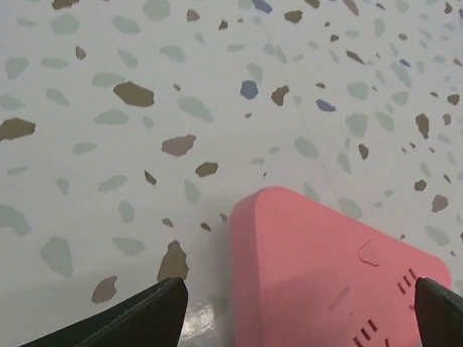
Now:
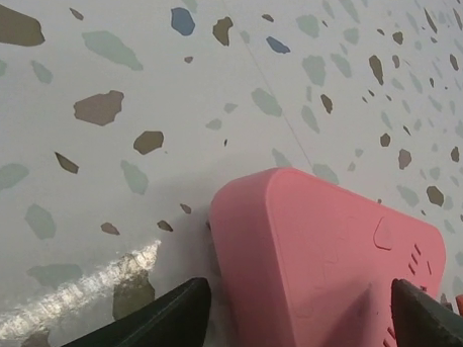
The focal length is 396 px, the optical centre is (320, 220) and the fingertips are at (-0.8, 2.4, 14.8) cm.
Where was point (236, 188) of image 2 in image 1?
[246, 199]
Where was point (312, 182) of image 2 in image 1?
[300, 200]
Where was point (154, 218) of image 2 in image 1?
[199, 220]
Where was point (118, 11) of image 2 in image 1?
[205, 84]
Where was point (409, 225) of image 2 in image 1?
[405, 251]
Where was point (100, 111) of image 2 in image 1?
[178, 147]
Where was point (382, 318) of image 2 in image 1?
[356, 318]
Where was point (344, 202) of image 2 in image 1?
[333, 219]
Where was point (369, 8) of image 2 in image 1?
[425, 75]
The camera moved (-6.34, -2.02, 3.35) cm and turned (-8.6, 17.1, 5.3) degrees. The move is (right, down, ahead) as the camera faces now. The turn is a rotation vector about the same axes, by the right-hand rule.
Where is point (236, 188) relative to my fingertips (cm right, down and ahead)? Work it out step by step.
In image 1: (246, 199)
Lens distortion: small
With the camera's turn undone = (246, 199) rotated by (8.6, -17.1, -5.3) degrees = (104, 146)
Disparity in x = 104 - 236 = -132 px
Pixels from centre = 104 - 320 = -216 px
Depth = (focal length · move right - pixels from centre · move ahead) / disparity = (396 · (-6.34) - (-216) · 3.35) / (-132) = (-2510.64 - (-723.6)) / (-132) = -1787.04 / (-132) = 13.5 cm
Right of the camera = (x - centre x) · depth / focal length = (236 - 320) · 13.5 / 396 = -2.9 cm
Down from the camera = (y - centre y) · depth / focal length = (188 - 220) · 13.5 / 396 = -1.1 cm
Offset = (right, down, depth) - fingertips = (-2.9, -1.1, 13.5) - (-0.8, 2.4, 14.8) = (-2.1, -3.5, -1.3) cm
Is that point where the fingertips would close? no
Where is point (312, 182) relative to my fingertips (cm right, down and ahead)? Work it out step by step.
In image 1: (300, 200)
Lens distortion: small
With the camera's turn undone = (300, 200) rotated by (8.6, -17.1, -5.3) degrees = (169, 144)
Disparity in x = 169 - 312 = -143 px
Pixels from centre = 169 - 320 = -151 px
Depth = (focal length · move right - pixels from centre · move ahead) / disparity = (396 · (-6.34) - (-151) · 3.35) / (-143) = (-2510.64 - (-505.85)) / (-143) = -2004.79 / (-143) = 14.0 cm
Right of the camera = (x - centre x) · depth / focal length = (312 - 320) · 14.0 / 396 = -0.3 cm
Down from the camera = (y - centre y) · depth / focal length = (182 - 220) · 14.0 / 396 = -1.3 cm
Offset = (right, down, depth) - fingertips = (-0.3, -1.3, 14.0) - (-0.8, 2.4, 14.8) = (0.5, -3.7, -0.8) cm
Is that point where the fingertips would close? no
